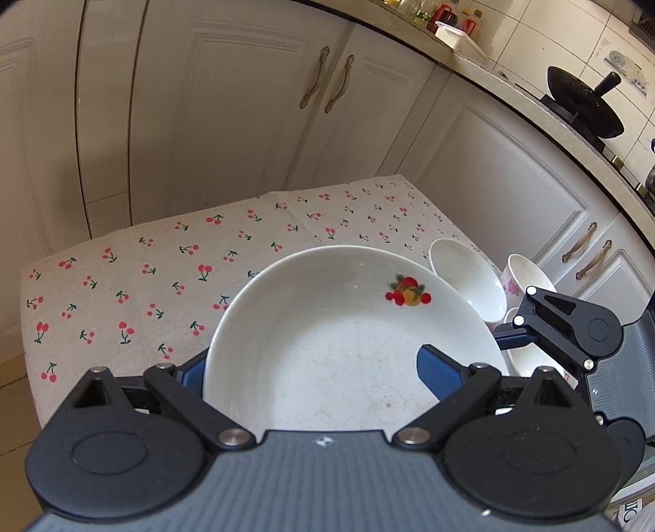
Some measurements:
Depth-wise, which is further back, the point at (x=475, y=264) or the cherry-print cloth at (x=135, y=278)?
The point at (x=475, y=264)

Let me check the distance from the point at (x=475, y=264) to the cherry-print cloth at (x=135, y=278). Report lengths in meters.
0.349 m

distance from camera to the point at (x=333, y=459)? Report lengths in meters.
0.052 m

